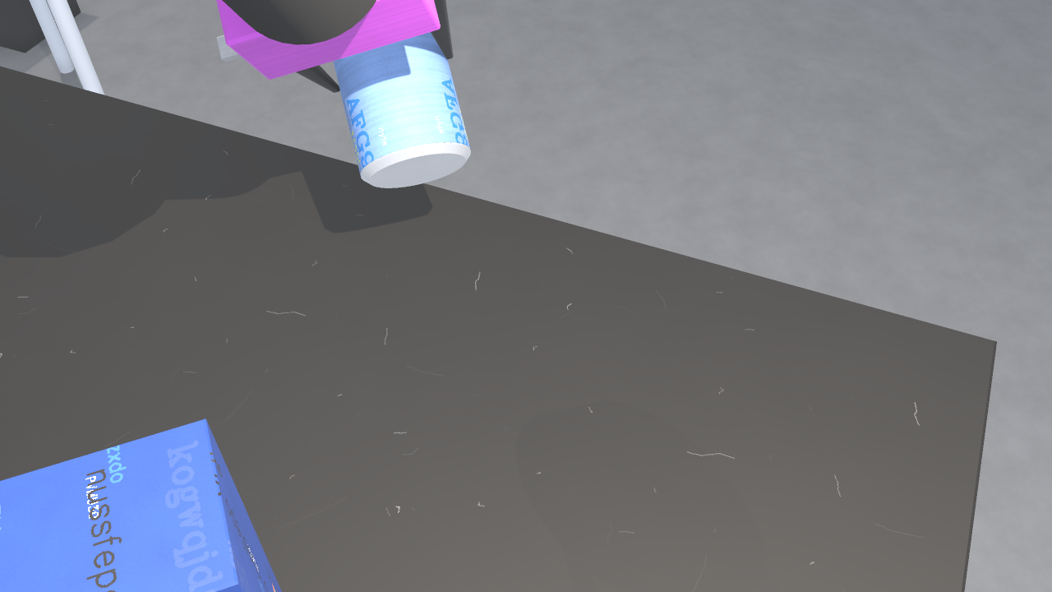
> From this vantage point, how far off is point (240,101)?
74.3 inches
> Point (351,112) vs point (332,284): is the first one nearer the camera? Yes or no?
yes
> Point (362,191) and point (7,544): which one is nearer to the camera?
point (7,544)
